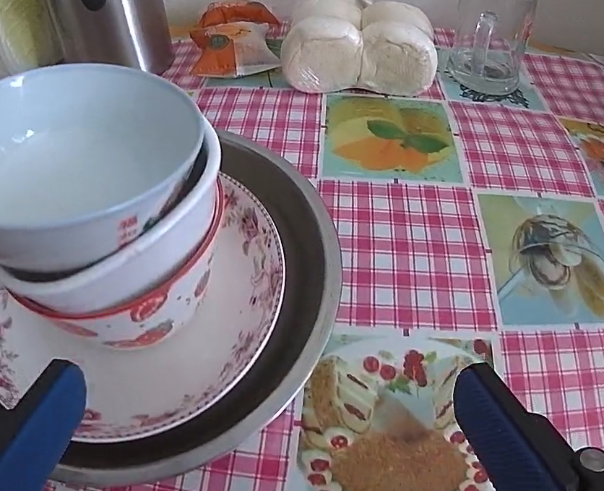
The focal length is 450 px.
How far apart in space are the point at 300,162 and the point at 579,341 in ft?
0.82

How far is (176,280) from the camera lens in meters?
0.17

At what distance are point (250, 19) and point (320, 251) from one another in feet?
1.18

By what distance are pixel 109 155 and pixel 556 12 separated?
0.64m

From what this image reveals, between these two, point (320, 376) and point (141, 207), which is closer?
point (141, 207)

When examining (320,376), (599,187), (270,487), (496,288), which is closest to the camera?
(270,487)

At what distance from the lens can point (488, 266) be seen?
287mm

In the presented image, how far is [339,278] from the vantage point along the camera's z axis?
215mm

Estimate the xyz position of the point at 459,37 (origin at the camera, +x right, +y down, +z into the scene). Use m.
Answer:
(0.168, -0.215, 0.408)

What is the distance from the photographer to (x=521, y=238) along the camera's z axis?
30.1 centimetres

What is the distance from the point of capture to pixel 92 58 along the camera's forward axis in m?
0.40

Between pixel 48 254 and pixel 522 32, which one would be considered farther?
pixel 522 32

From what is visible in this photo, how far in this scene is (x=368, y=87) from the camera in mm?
403

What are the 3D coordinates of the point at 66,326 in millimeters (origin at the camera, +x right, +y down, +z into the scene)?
(-95, 34, 161)

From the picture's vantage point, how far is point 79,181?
16.0 cm

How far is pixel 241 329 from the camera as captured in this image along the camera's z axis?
221mm

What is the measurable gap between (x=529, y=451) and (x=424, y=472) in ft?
0.52

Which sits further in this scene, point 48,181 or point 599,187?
point 599,187

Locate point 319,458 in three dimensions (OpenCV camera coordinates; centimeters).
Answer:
(1.1, 11.1, 21.3)

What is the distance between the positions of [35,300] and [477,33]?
0.39m

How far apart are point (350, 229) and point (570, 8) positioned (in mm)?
529

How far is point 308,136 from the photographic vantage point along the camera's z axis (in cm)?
36.9

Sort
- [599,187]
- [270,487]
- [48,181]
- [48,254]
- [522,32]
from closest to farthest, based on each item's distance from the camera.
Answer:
[48,254] → [48,181] → [270,487] → [599,187] → [522,32]
